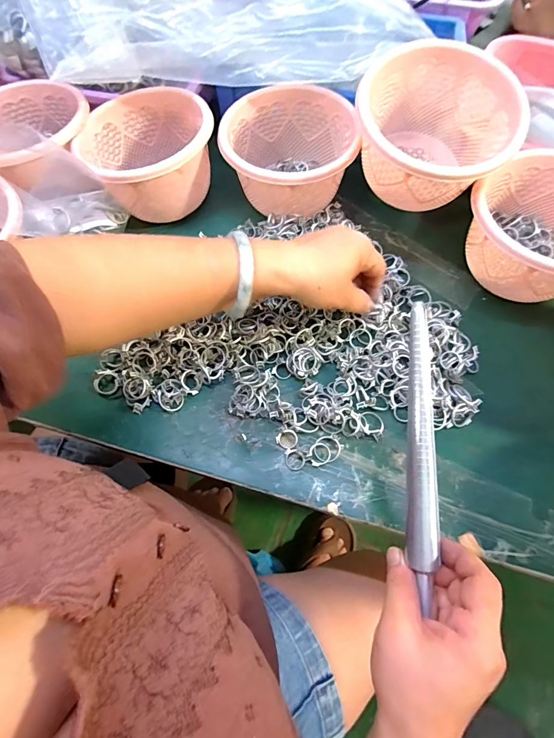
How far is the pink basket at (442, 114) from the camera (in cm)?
36.0
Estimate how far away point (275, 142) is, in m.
0.381
